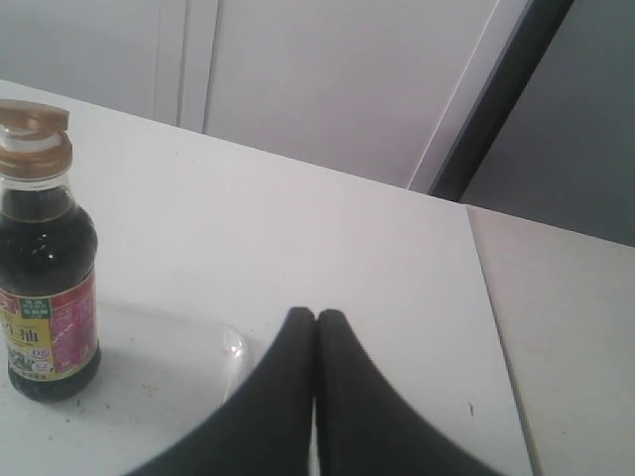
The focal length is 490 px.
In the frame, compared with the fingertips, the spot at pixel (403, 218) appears higher.
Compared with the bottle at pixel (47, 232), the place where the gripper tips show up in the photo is lower.
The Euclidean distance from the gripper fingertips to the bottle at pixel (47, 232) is 0.240 meters.
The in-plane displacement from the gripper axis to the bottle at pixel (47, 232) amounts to 0.159 meters to the left and 0.041 meters down.
